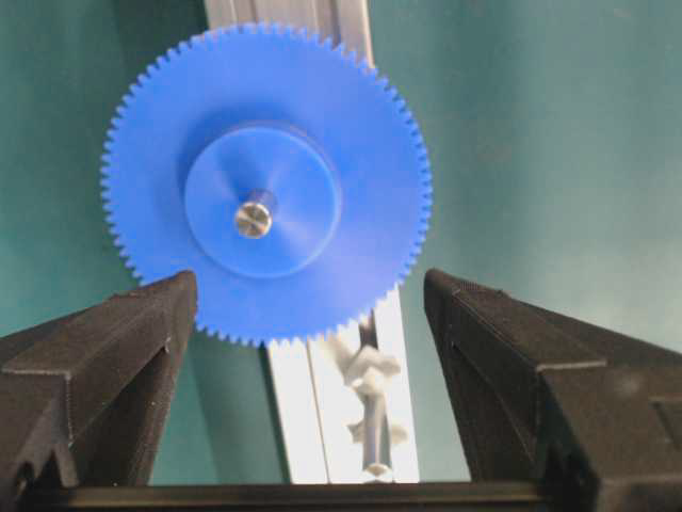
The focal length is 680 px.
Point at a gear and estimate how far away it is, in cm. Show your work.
Location: (266, 170)
Opposite edges: (140, 75), (389, 289)
Apparent size = √((389 - 140)² + (289 - 75)²) = 328 px
Actual size ≈ 11.6 cm
Distance from the camera = focal length · actual size / apparent size = 680 · 11.6 / 328 = 24.0 cm
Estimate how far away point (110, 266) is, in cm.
30.5
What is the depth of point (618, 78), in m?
0.275
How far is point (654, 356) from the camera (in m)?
0.102
